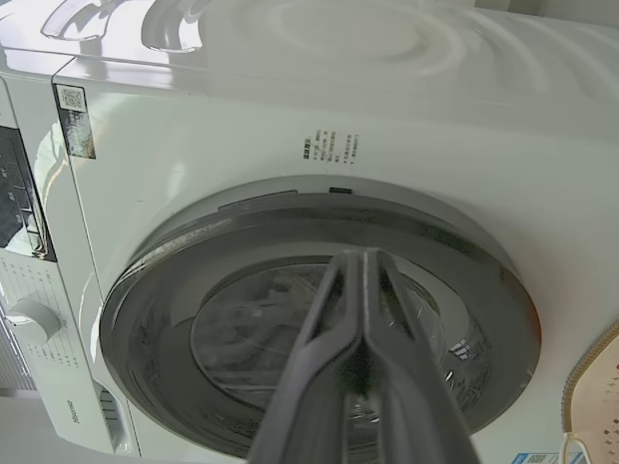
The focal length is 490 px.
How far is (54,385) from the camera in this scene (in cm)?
68.5

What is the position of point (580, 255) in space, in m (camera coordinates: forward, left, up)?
(0.474, -0.268, -0.024)

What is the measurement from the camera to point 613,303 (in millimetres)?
516

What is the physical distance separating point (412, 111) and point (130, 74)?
9.41 inches

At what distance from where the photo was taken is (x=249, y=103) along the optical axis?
1.289 ft

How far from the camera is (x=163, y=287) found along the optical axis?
478 mm

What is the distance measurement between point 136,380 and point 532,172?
46.3cm

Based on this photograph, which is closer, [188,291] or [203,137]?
[203,137]

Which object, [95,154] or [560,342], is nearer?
[95,154]

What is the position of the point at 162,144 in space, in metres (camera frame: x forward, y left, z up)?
(0.419, 0.127, 0.075)

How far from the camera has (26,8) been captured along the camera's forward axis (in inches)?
20.04

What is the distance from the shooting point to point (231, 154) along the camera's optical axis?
16.60 inches

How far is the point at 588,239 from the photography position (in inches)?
18.17

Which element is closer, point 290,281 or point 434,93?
point 434,93

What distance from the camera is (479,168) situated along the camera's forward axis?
417mm

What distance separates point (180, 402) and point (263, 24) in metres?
0.450

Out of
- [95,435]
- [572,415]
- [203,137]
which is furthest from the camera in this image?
[95,435]

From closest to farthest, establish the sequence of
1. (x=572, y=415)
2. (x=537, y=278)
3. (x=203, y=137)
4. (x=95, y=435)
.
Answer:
(x=203, y=137), (x=537, y=278), (x=572, y=415), (x=95, y=435)

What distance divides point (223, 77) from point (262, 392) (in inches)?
16.25

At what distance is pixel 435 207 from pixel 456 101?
0.098m

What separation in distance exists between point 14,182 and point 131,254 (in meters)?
0.125

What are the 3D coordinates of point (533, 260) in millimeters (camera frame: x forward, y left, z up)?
(483, -223, -29)

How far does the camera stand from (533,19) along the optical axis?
0.655 meters
